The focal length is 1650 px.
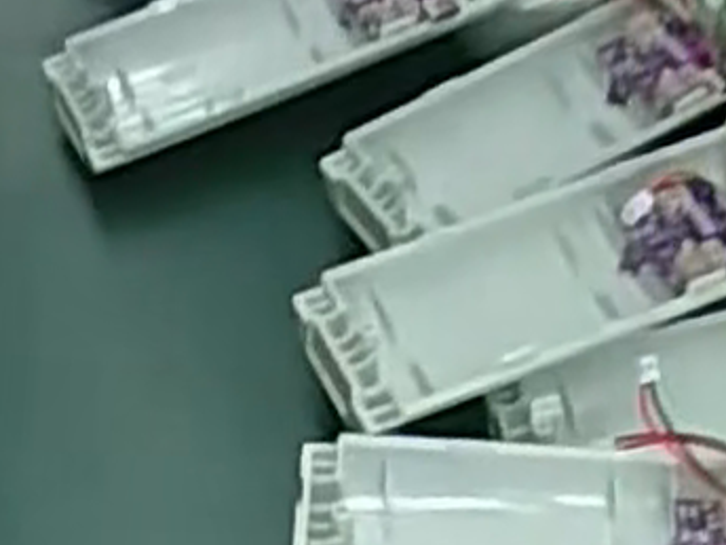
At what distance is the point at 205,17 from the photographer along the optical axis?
0.445 metres

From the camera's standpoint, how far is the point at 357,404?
1.178 feet

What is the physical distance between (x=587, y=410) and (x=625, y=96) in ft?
0.285

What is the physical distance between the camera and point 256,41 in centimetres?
44.6

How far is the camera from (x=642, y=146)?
409 mm

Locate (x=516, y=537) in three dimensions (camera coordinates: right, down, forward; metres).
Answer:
(0.033, 0.057, 0.357)

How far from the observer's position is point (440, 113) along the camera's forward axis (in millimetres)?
416

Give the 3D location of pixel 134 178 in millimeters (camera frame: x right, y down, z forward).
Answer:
(-59, -24, 425)

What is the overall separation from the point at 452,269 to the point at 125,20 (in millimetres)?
115

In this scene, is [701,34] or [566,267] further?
[701,34]

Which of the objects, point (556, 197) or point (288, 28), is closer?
point (556, 197)

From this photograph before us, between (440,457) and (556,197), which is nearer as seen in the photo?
(440,457)

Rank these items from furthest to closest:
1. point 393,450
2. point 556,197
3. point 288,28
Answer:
point 288,28 → point 556,197 → point 393,450

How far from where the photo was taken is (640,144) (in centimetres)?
41.1

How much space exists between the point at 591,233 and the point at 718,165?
1.47 inches

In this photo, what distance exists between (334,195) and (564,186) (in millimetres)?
57

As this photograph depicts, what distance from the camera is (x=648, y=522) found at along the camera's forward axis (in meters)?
0.357

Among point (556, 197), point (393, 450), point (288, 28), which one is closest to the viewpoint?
point (393, 450)

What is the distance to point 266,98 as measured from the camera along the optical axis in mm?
427

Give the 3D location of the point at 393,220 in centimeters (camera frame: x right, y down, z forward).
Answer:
(0.7, -1.3, 39.8)

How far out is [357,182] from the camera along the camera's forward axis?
1.325ft

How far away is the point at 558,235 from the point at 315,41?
0.089m

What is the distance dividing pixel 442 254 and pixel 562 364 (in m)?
0.038
